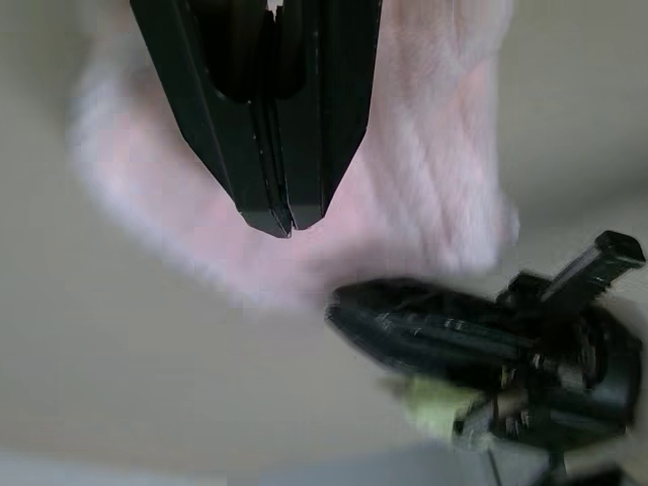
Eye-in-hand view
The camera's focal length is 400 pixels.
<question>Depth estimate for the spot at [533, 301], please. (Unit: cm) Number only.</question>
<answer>16.2</answer>
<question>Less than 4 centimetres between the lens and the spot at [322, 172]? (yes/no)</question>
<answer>no</answer>
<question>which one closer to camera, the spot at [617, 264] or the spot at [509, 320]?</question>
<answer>spot at [617, 264]</answer>
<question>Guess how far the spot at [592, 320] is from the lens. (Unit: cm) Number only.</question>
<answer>15.7</answer>
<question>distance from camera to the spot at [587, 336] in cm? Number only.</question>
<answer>15.5</answer>
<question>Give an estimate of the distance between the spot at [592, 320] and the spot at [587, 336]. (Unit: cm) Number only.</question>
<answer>0.7</answer>
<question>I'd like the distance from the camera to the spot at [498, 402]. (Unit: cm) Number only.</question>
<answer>16.4</answer>
